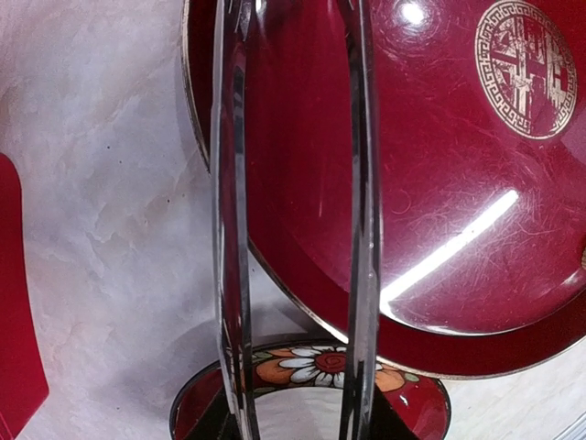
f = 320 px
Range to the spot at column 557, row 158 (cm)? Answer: approximately 12.4 centimeters
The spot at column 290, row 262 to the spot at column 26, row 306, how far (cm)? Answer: approximately 16.5 centimeters
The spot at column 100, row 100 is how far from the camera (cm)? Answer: approximately 12.0 centimeters
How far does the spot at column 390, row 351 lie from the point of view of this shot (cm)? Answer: approximately 12.6 centimeters
